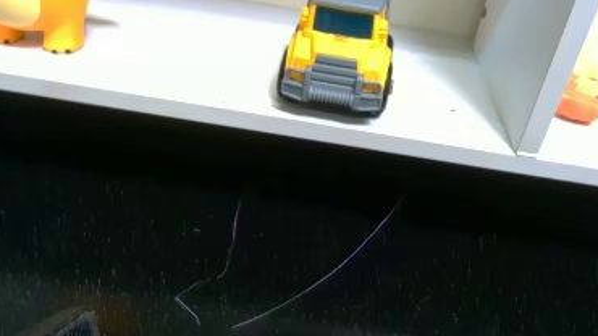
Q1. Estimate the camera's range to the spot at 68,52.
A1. around 330 millimetres

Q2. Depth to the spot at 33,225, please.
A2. around 336 millimetres

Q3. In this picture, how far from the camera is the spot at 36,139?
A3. around 418 millimetres

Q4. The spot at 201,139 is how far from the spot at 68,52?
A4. around 138 millimetres

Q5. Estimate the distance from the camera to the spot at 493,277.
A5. around 340 millimetres

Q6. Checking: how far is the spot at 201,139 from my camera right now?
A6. around 444 millimetres

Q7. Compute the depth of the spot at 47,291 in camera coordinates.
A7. around 292 millimetres

